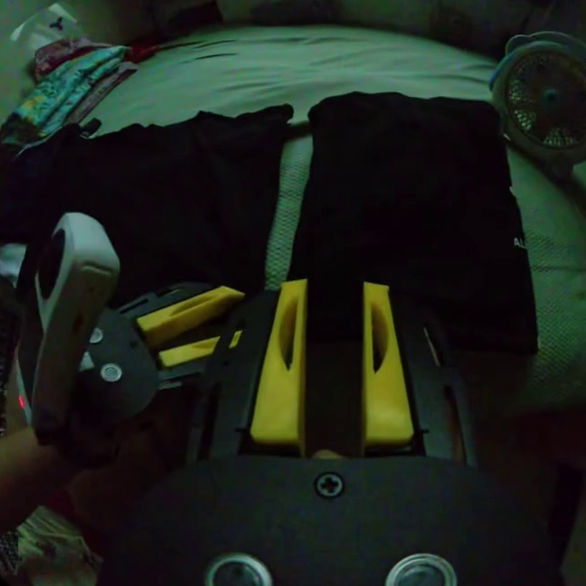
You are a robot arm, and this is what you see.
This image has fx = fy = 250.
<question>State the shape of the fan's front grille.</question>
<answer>The fan's front grille is round.</answer>
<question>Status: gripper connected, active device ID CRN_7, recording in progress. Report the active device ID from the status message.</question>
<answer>CRN_7</answer>
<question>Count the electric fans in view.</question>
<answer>One fan</answer>
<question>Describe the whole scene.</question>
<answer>The view is a dimly lit room with dark clothing laid out on a pale green covered surface that looks like a bed. Colorful fabric is piled at the upper left and a fan stands at the upper right. In the foreground are black gripper parts with yellow pieces, and another similar device is held by a hand on the left.</answer>
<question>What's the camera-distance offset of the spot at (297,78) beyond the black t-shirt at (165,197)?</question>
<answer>127 mm</answer>
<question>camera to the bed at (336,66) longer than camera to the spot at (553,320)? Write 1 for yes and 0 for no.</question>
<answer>1</answer>
